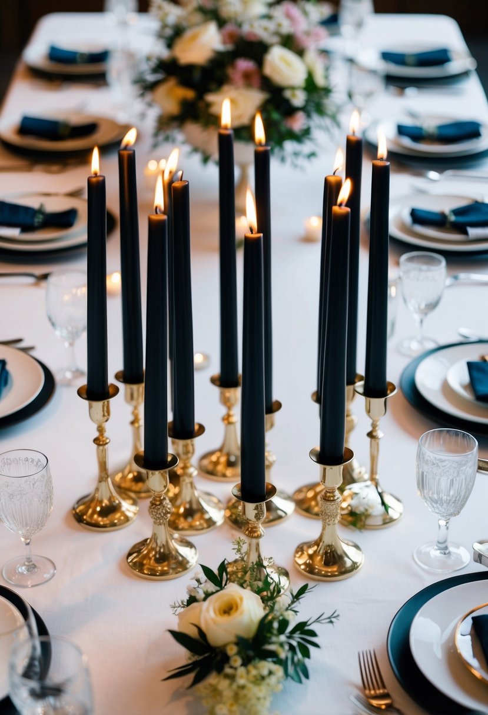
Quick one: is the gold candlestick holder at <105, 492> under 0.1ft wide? No.
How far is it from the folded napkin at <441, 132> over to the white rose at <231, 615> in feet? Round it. 5ft.
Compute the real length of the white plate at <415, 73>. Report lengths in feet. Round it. 1ft.
